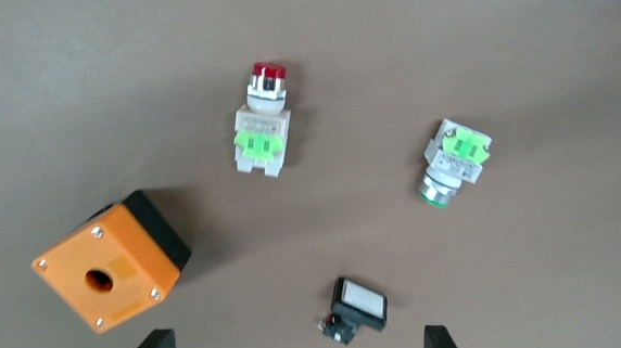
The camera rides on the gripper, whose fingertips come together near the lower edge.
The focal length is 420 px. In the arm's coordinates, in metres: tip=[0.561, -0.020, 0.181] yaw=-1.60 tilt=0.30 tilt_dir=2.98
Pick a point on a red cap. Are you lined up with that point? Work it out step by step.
Red cap: pixel (276, 71)
Going straight down, the gripper lands at: (325, 164)
Gap right in the picture ~ -0.033 m
Gap up in the picture ~ 0.078 m
Picture right, in the arm's axes = (cos(yaw), sin(yaw)) = (cos(-1.60), sin(-1.60)) = (-0.029, -1.000)
Picture up, in the arm's axes = (-sin(yaw), cos(yaw)) = (1.000, -0.029)
Move = gap right * picture right + gap up * picture up = -0.033 * (-0.029, -1.000) + 0.078 * (1.000, -0.029) = (0.079, 0.031) m
Target = tip + move = (0.561, -0.020) + (0.079, 0.031) = (0.640, 0.011) m
Length of the move = sqrt(0.079**2 + 0.031**2) = 0.085 m
Lined up (within 0.02 m)? 0.085 >= 0.02, so no
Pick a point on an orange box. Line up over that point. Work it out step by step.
Orange box: pixel (116, 268)
Going straight down, the gripper lands at: (325, 164)
Gap right in the picture ~ -0.155 m
Gap up in the picture ~ -0.060 m
Picture right, in the arm's axes = (cos(yaw), sin(yaw)) = (cos(-1.60), sin(-1.60)) = (-0.029, -1.000)
Picture up, in the arm's axes = (-sin(yaw), cos(yaw)) = (1.000, -0.029)
Move = gap right * picture right + gap up * picture up = -0.155 * (-0.029, -1.000) + (-0.060) * (1.000, -0.029) = (-0.056, 0.157) m
Target = tip + move = (0.561, -0.020) + (-0.056, 0.157) = (0.505, 0.137) m
Length of the move = sqrt((-0.056)**2 + 0.157**2) = 0.167 m
Lined up before the move (within 0.02 m)? 0.167 >= 0.02, so no
